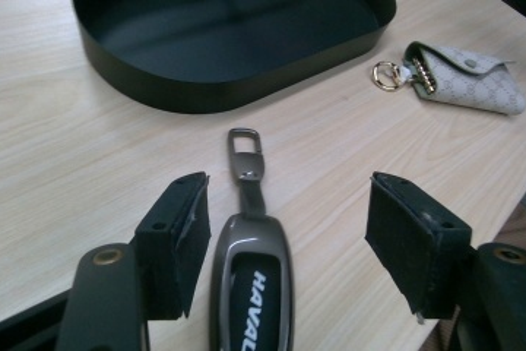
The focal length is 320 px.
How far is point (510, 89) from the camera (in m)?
0.292
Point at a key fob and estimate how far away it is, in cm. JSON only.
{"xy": [252, 285], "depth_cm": 14.9}
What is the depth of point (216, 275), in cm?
15.1
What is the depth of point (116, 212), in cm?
16.9
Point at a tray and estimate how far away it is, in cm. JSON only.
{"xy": [241, 88], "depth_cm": 21.0}
